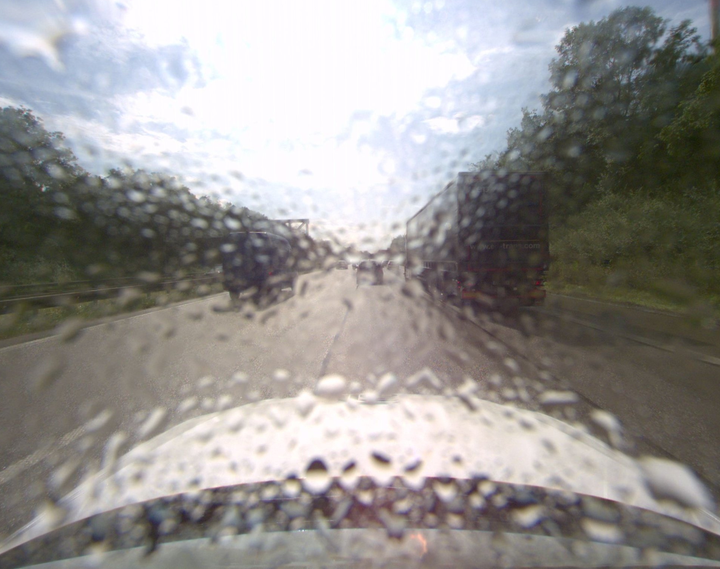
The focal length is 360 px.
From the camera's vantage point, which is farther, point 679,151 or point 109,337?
point 679,151

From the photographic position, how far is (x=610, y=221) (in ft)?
59.8

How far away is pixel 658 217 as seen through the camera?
18.2 meters

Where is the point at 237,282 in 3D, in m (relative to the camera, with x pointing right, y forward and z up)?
(-4.29, 12.83, 0.08)

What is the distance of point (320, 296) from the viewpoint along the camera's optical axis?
16.0 meters

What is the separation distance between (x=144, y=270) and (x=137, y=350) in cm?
5375

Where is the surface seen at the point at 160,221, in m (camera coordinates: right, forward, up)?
(-30.96, 55.89, 9.70)

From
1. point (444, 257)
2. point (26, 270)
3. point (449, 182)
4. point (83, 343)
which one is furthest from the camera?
point (26, 270)

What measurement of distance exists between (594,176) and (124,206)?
6509 centimetres

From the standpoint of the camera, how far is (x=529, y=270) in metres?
9.81

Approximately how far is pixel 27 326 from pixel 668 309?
17211mm

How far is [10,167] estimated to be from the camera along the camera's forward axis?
37068 millimetres

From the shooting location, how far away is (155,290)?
44.4 ft

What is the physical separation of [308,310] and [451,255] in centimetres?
471

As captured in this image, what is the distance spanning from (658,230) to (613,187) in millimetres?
10658

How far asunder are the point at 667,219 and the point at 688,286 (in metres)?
4.36

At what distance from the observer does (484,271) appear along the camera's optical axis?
9.82m

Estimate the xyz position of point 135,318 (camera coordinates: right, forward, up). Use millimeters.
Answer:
(-6248, 10240, -919)

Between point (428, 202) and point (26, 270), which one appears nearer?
point (428, 202)

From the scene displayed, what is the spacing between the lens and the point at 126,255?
53027mm

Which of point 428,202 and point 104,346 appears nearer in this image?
point 104,346

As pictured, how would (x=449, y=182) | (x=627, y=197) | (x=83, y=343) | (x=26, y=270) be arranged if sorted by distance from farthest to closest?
(x=26, y=270), (x=627, y=197), (x=449, y=182), (x=83, y=343)

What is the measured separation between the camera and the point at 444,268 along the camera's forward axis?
488 inches
